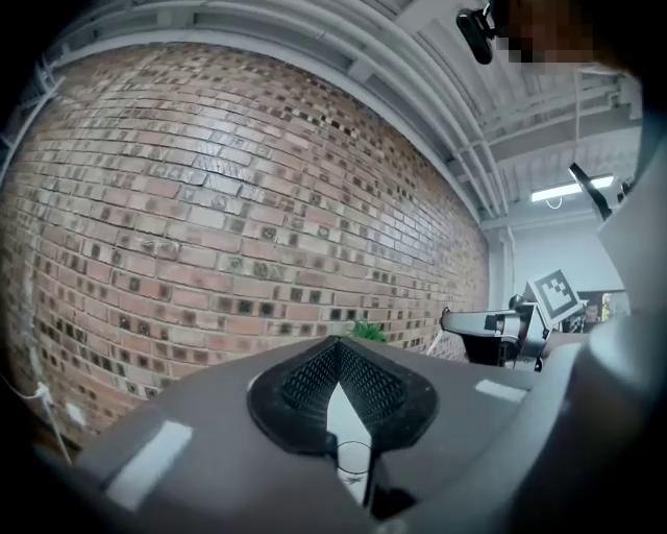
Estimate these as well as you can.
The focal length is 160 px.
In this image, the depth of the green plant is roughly 54.7 centimeters.
